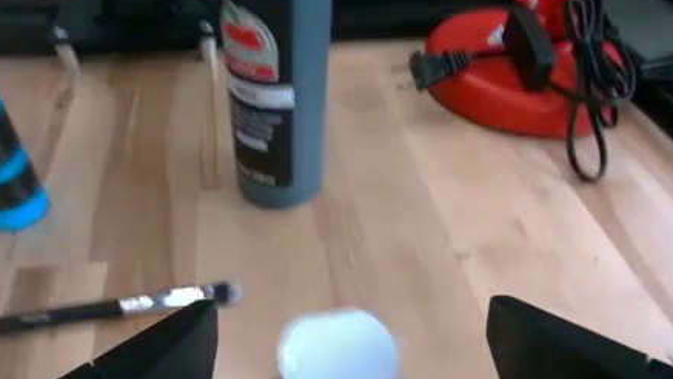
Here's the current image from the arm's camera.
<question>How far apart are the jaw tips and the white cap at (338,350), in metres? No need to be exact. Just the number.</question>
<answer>0.01</answer>
